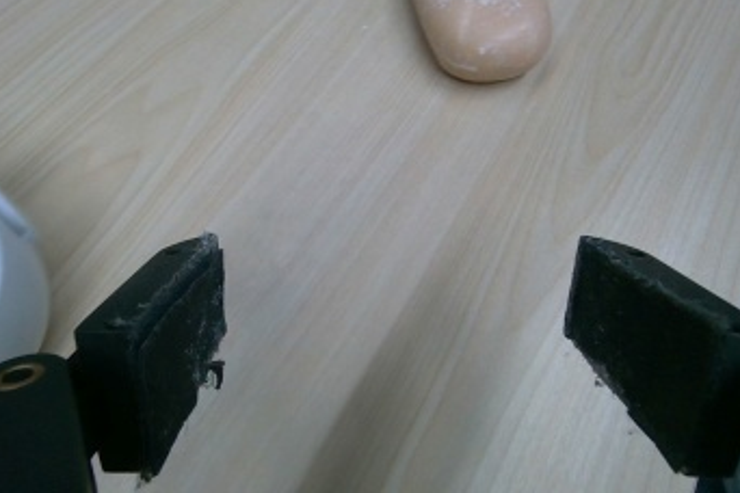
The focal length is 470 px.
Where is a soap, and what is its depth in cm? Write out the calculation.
Pixel: (481, 11)
Opposite edges: (423, 28), (550, 28)
Size in the image = 550 − 423 = 127 px
Physical size ≈ 5.4 cm
Depth = focal length × physical size ÷ size in the image = 470 × 5.4 ÷ 127 = 20.0 cm
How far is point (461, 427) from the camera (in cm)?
15.0
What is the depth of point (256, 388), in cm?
15.6
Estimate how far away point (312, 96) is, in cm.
21.0
